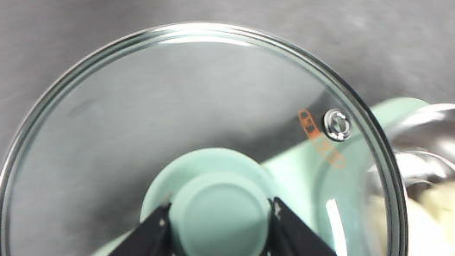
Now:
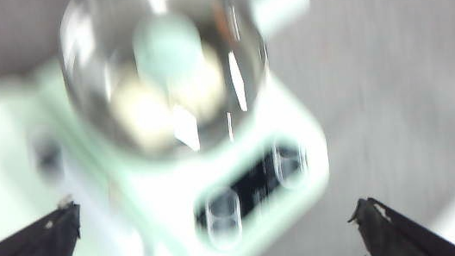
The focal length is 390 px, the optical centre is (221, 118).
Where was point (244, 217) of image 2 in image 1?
out of view
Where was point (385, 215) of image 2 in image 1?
on the gripper
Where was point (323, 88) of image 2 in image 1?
out of view
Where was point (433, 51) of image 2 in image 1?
out of view
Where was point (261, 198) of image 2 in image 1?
out of view
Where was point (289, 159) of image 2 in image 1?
out of view
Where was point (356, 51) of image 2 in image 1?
out of view
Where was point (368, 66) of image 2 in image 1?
out of view
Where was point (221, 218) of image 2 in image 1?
out of view
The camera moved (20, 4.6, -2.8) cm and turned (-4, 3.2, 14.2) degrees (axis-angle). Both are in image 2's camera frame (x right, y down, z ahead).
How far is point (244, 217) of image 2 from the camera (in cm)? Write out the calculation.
Match in image 1: out of view, so can't triangulate
Estimated depth ≈ 36.6 cm
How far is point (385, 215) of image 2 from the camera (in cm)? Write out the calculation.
Match in image 1: it moves with the camera, so can't triangulate
Estimated depth ≈ 10.5 cm
